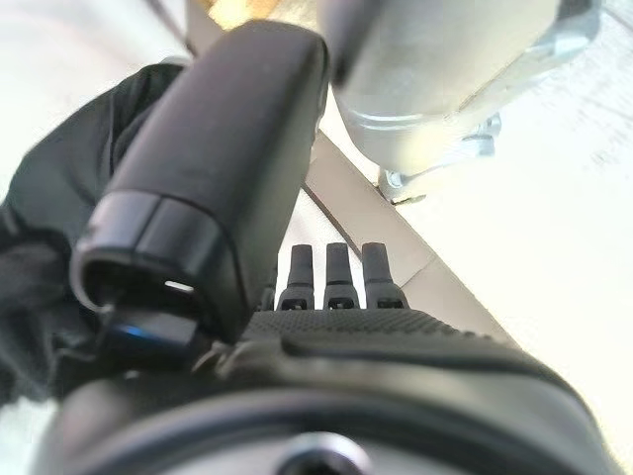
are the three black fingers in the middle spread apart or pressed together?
spread slightly apart
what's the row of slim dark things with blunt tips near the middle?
robot hand fingers
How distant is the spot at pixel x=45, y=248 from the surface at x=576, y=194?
about 86.6 cm
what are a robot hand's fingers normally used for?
gripping and handling objects
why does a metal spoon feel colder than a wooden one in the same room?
Metal conducts heat away from your skin faster than wood does.
